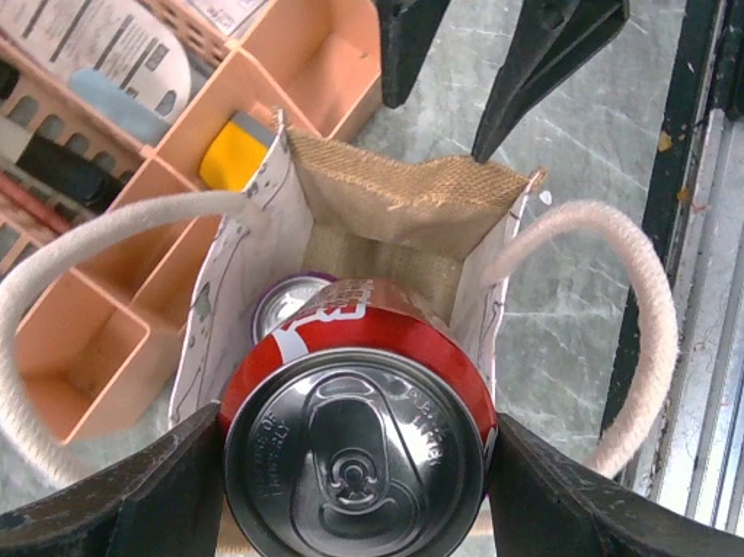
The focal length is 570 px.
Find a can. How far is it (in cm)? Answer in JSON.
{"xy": [357, 413], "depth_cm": 11.5}
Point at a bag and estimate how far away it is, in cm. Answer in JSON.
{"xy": [337, 210], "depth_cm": 33.7}
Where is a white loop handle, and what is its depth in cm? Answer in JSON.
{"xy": [16, 291], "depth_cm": 15.7}
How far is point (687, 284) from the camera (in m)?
0.411
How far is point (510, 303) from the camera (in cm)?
40.9
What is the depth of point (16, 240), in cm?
40.8
